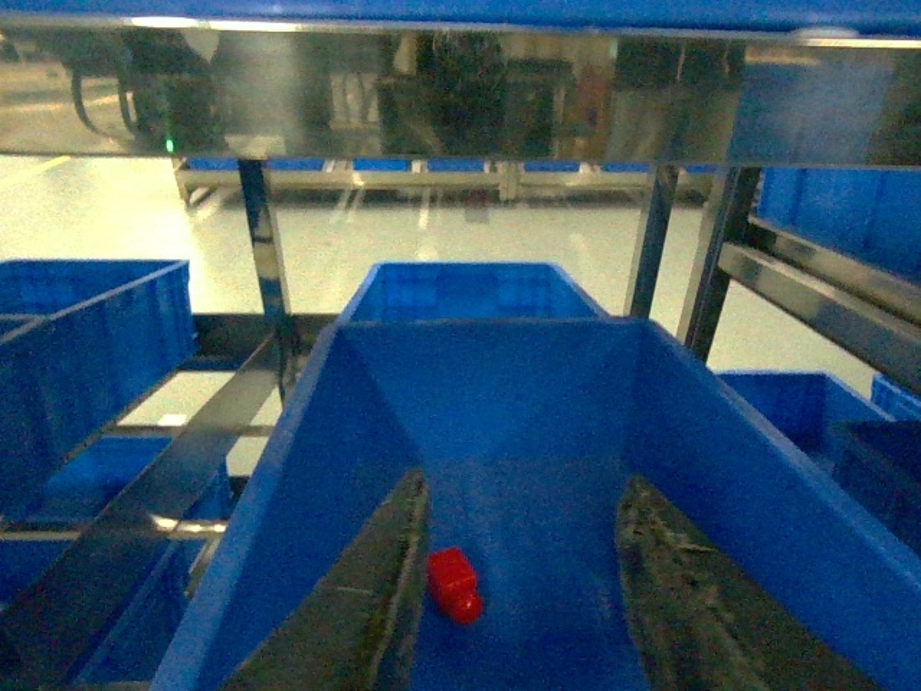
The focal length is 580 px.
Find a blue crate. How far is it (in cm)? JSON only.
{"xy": [397, 291], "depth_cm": 102.1}
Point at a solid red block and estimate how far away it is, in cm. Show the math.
Pixel: (452, 576)
Endpoints: (443, 552), (466, 623)
Size in pixels = sqrt((466 - 443)**2 + (623 - 552)**2) = 75 px
Real size ~ 5.8 cm
Depth = focal length * real size / size in pixels = 580 * 5.8 / 75 = 44.9 cm
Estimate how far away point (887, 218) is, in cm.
75.1
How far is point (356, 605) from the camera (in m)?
0.068
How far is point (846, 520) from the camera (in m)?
0.318
